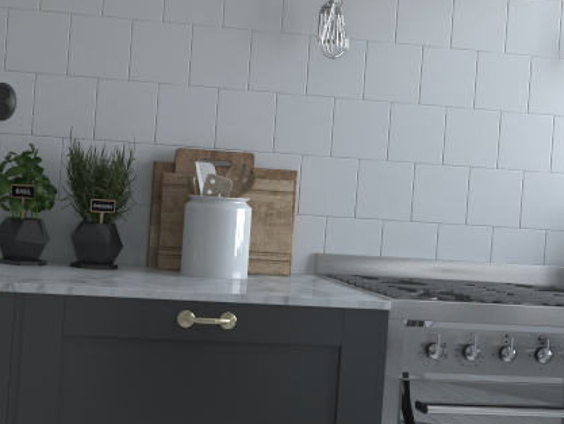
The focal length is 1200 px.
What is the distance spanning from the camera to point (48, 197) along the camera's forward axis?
2999mm

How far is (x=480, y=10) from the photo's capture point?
11.4ft

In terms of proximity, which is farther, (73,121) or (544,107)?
(544,107)

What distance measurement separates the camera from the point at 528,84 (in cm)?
353

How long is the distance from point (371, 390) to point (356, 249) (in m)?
0.70

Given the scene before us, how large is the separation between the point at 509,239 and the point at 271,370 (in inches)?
42.8

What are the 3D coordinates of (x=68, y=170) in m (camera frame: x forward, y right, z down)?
(3.05, -0.55, -0.11)

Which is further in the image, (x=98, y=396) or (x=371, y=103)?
(x=371, y=103)

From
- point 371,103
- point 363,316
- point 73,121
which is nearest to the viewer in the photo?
point 363,316

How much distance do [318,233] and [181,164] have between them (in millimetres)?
444

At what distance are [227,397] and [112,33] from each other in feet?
3.55

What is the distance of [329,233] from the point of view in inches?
134

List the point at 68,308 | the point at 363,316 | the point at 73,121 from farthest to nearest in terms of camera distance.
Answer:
the point at 73,121 → the point at 363,316 → the point at 68,308

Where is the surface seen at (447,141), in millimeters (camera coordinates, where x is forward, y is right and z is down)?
(3473, 470, -202)

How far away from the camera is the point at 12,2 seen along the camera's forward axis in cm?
314

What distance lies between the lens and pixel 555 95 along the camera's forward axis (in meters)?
3.55

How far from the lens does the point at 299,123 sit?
336cm

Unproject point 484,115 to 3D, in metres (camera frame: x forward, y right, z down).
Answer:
(3.50, 0.58, -0.28)

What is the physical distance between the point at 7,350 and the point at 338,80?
1.29 m

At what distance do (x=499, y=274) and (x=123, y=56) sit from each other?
1246 mm

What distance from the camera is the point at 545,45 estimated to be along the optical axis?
3538 millimetres

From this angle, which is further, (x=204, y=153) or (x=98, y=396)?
(x=204, y=153)

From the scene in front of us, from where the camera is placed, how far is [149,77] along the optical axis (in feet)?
10.6
